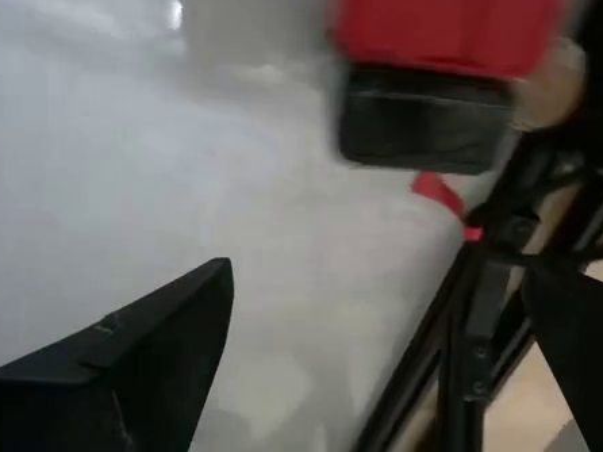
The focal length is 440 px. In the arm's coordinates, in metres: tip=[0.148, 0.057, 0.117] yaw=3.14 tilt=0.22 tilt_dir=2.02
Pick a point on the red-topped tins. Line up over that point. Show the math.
Red-topped tins: at (446, 12)
Spot straight below the gripper: (340, 102)
Gap right in the picture ≈ 0.023 m
Gap up in the picture ≈ 0.054 m
Picture right, in the arm's axes = (cos(yaw), sin(yaw)) = (cos(3.14), sin(3.14)) = (-1.000, 0.002)
Picture up, in the arm's axes = (-sin(yaw), cos(yaw)) = (-0.002, -1.000)
Move = gap right × picture right + gap up × picture up = 0.023 × (-1.000, 0.002) + 0.054 × (-0.002, -1.000) = (-0.023, -0.054) m
Target = tip + move = (0.148, 0.057) + (-0.023, -0.054) = (0.125, 0.003) m
Length of the move = √((-0.023)² + (-0.054)²) = 0.059 m
Lined up before the move (within 0.02 m)? 0.059 ≥ 0.02, so no
